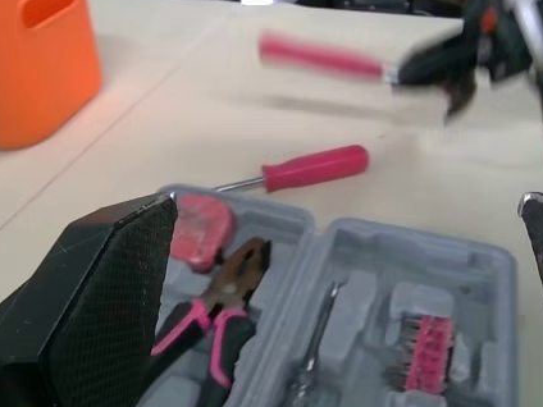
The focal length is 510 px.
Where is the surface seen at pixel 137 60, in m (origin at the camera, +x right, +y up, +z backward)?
(-0.156, 0.168, -0.586)

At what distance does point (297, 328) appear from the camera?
0.888 feet

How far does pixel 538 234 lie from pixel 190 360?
8.47 inches

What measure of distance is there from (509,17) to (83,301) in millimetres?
345

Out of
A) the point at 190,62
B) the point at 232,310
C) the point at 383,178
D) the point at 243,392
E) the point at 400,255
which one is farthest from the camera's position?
the point at 190,62

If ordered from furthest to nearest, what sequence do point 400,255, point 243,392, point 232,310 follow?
point 400,255
point 232,310
point 243,392

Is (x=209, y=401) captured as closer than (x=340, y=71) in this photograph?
Yes

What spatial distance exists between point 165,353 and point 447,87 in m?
0.278

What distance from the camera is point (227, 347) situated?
0.266 metres

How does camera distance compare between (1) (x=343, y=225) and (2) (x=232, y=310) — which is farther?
(1) (x=343, y=225)

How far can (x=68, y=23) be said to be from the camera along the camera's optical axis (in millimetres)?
454

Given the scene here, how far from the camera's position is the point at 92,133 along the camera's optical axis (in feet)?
1.549

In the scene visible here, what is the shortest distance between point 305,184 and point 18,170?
0.797ft

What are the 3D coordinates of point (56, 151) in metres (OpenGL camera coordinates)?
(-0.189, 0.046, -0.453)

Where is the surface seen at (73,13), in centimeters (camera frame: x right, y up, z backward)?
(-18.2, 17.5, -45.9)

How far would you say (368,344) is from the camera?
272 millimetres

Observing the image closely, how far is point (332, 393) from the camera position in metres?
0.254

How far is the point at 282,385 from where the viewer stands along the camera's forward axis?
0.825ft

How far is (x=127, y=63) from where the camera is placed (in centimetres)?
58.4

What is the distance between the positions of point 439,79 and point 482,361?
20.9 cm

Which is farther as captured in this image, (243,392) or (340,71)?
(340,71)

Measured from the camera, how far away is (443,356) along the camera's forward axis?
0.255m
